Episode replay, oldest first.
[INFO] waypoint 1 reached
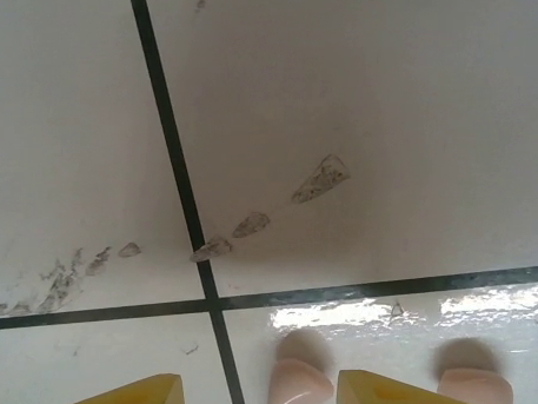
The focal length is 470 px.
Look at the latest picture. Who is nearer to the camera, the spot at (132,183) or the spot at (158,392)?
spot at (158,392)
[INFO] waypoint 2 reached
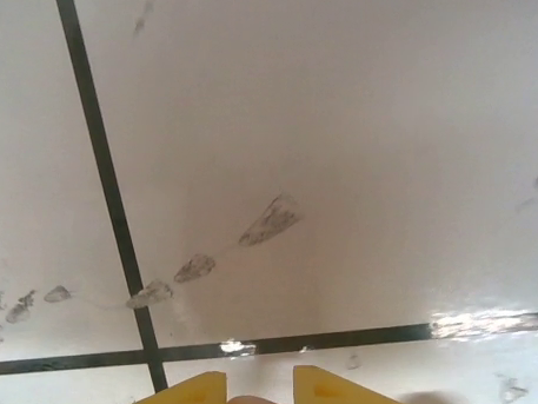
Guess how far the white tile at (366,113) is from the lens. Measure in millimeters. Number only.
95
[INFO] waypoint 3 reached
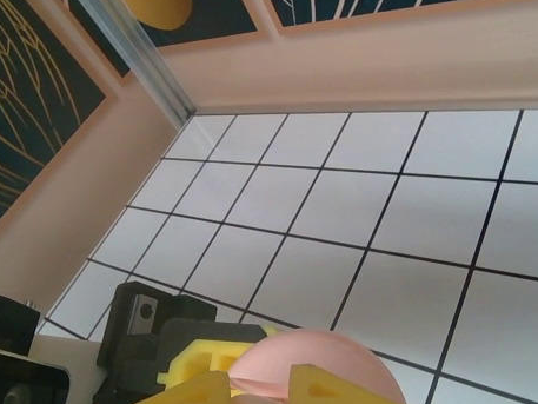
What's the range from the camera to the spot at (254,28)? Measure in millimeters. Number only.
637
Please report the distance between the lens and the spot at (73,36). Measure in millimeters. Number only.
692
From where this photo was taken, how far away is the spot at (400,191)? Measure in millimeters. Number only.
500
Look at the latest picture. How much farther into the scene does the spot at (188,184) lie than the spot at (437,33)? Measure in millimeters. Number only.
162
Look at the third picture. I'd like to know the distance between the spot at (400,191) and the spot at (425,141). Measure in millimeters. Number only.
73
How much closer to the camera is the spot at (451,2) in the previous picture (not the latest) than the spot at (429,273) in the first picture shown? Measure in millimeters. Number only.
24
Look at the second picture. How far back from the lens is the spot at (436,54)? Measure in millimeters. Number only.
91
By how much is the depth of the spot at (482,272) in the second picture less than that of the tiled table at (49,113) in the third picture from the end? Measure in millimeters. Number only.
23
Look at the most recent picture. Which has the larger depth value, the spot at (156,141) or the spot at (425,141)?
spot at (156,141)
